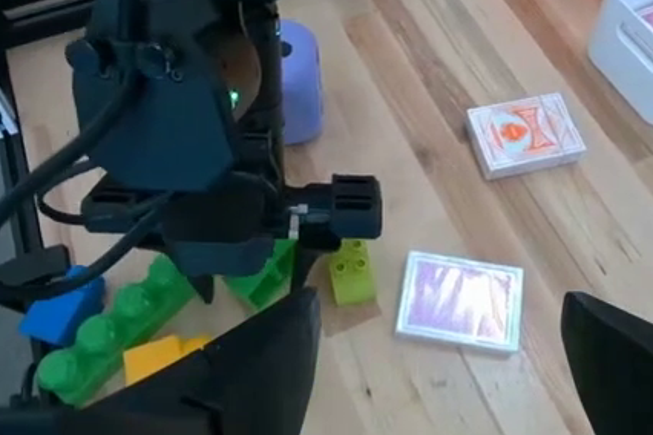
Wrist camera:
To approach the small lime-green plastic brick near column 353, row 281 from its side facing away from the gripper, should you come in from the right or left, in the camera's view?
left
In a 1x2 grid whose cells are indexed by increasing x, which cell contains the pink-backed playing card near column 462, row 293, column 1 or column 0?
column 1
Where would you grab the pink-backed playing card near column 462, row 293, its left or right side, to pull it in toward the middle of the image?
left
